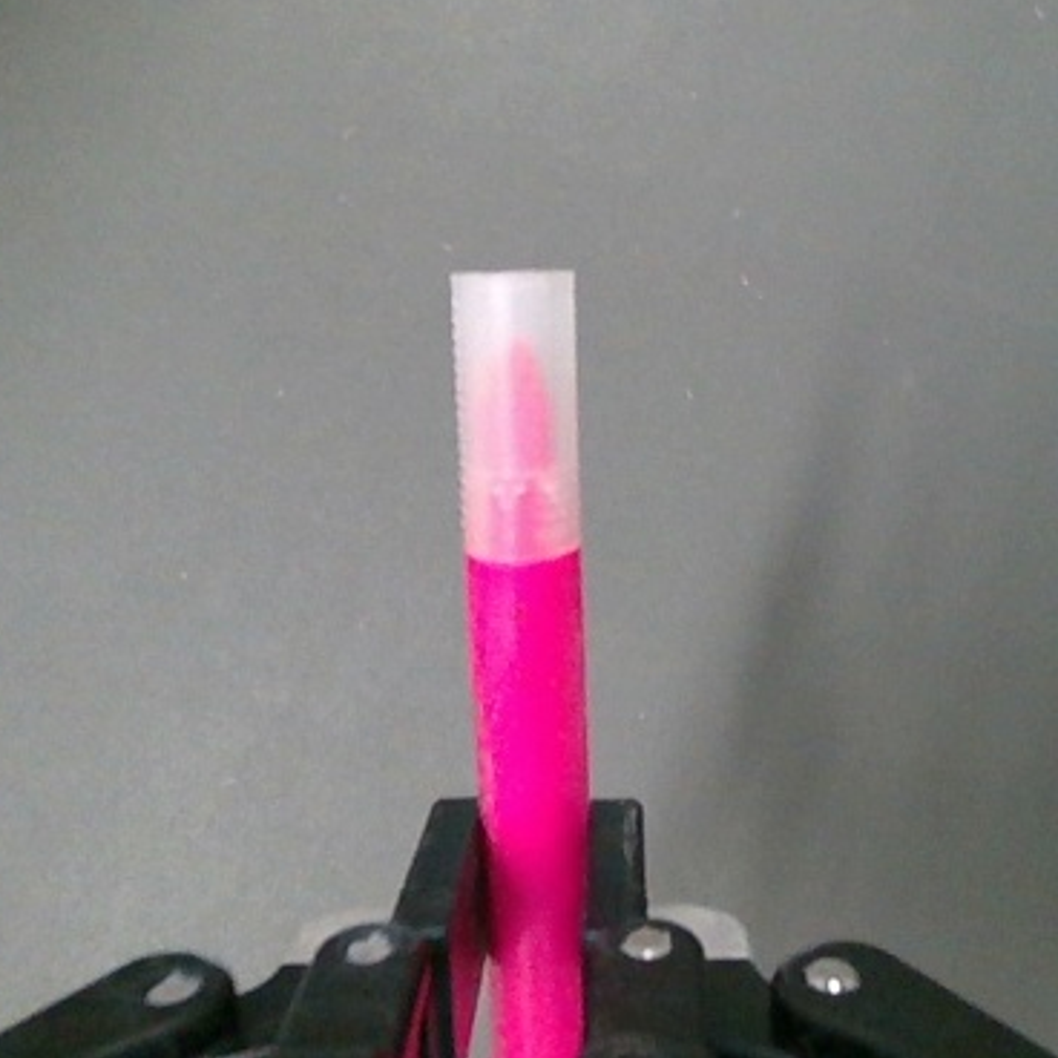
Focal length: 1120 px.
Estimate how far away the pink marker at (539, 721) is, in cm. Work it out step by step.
Actual size: about 1.4 cm
Edges: (476, 724), (588, 719)
Size in pixels = sqrt((588 - 476)^2 + (724 - 719)^2) = 112 px
Distance from the camera = focal length * actual size / size in pixels = 1120 * 1.4 / 112 = 14.0 cm
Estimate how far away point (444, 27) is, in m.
0.44
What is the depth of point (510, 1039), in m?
0.14
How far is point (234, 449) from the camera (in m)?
0.40
